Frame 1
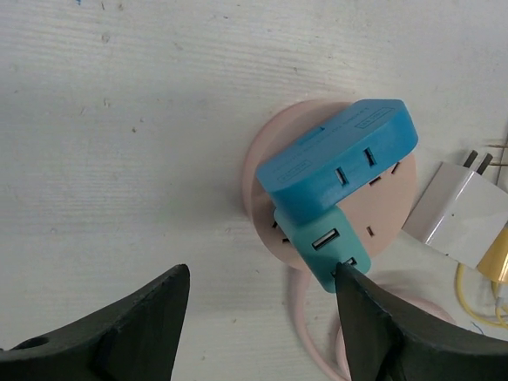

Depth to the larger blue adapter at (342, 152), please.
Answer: 12.2 cm.
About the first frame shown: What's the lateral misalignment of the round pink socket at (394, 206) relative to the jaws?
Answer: Close to 7.6 cm to the right.
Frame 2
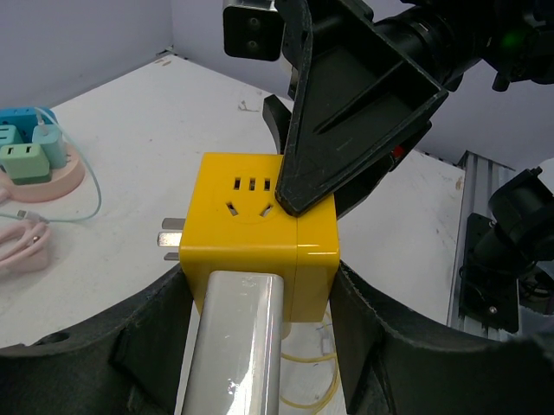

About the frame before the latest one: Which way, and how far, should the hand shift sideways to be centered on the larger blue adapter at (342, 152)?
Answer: Probably 3.0 cm to the right.
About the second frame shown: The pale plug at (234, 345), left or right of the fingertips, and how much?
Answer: Should be 0.7 cm to the left.
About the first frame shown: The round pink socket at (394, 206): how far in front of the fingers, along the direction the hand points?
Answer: 5.7 cm forward.
